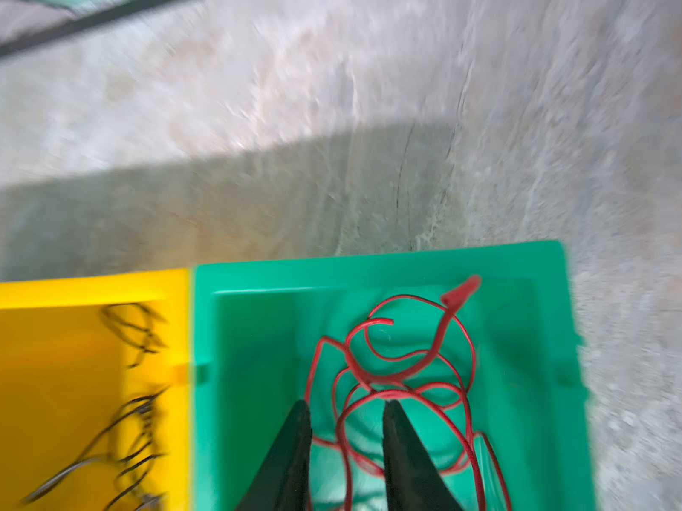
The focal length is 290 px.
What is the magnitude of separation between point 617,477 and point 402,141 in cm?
19.5

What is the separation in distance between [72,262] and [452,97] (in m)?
0.281

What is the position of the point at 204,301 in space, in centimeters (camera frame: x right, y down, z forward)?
(-4.7, 1.5, 10.1)

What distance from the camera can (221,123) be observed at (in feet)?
0.645

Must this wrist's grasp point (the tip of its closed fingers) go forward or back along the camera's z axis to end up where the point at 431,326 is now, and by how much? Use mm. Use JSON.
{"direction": "forward", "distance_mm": 61}

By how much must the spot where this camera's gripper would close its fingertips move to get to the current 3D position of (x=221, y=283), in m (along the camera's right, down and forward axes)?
(-0.041, -0.040, 0.005)

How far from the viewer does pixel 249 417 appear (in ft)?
0.376

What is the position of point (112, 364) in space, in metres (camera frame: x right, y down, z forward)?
(-0.148, 0.066, 0.189)

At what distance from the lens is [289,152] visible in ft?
0.607

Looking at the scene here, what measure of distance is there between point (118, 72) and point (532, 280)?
0.294 metres

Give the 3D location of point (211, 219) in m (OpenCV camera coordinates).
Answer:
(-0.086, -0.022, 0.193)

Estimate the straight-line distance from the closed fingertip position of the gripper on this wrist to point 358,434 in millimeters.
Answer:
80

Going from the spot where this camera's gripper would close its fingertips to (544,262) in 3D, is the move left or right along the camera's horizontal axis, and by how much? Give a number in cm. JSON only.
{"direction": "right", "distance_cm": 5.8}

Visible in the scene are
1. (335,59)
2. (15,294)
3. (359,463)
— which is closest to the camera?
(15,294)

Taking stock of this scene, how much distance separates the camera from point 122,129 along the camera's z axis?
0.213m

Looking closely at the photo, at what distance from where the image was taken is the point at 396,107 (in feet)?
0.569

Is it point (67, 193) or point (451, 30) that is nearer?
point (451, 30)

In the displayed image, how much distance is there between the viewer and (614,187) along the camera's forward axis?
0.148 metres

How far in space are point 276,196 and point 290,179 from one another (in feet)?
0.045

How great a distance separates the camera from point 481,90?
0.540 feet

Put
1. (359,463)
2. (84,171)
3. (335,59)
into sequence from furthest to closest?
(84,171)
(335,59)
(359,463)

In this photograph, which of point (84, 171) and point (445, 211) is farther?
point (84, 171)

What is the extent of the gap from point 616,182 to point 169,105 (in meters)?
0.281

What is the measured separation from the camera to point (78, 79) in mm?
224

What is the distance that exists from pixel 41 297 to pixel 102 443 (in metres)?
0.116

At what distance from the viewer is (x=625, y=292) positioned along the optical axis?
144mm
